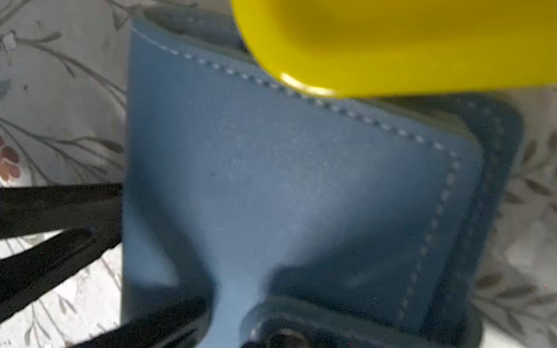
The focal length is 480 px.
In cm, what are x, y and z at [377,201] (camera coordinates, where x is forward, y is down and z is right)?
(8.4, 0.4, 1.7)

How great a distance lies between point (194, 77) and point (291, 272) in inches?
1.55

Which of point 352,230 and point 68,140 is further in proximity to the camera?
point 68,140

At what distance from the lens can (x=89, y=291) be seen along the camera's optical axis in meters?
0.166

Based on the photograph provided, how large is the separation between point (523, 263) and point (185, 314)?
0.227 ft

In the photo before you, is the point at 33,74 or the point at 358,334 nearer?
the point at 358,334

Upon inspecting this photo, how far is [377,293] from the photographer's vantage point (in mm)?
90

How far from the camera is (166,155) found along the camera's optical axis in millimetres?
99

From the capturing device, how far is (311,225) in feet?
0.298

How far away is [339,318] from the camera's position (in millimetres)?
94

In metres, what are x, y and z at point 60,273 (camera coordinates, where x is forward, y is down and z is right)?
(0.132, 0.023, -0.056)

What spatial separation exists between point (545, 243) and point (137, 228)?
8.4cm

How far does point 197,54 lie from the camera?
0.283ft

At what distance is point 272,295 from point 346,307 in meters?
0.015

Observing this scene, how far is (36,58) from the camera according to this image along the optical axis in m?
0.135

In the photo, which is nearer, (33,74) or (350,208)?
(350,208)

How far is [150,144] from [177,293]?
0.112ft

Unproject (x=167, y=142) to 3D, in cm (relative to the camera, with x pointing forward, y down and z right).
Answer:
(9.7, -0.7, -2.2)

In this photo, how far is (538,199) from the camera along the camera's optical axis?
0.296 ft

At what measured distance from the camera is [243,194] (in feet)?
0.310

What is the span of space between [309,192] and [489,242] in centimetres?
3.9
